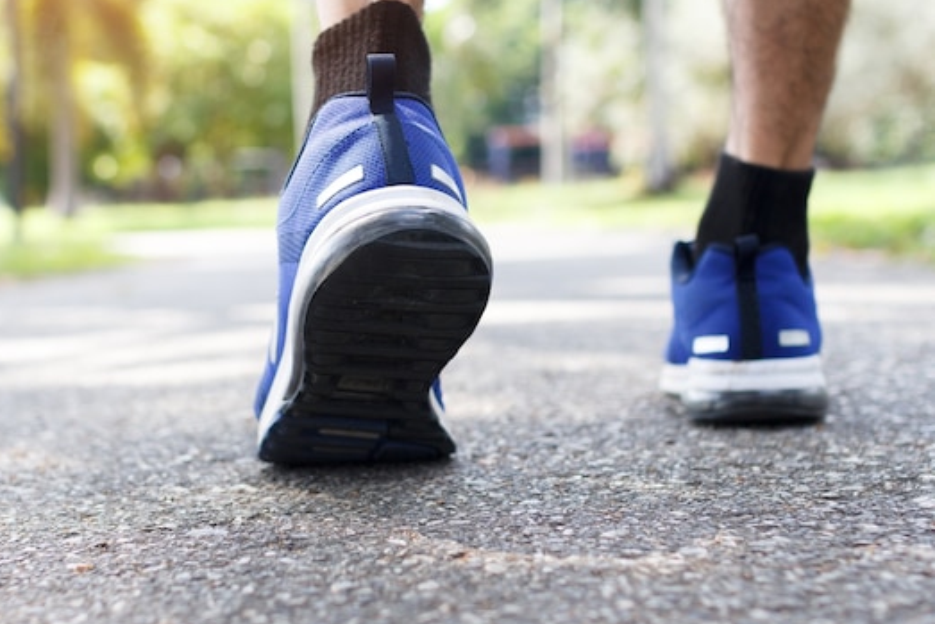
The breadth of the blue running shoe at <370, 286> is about 94 mm.
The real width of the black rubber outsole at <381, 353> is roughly 91 mm.
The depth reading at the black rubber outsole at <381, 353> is 806 mm.
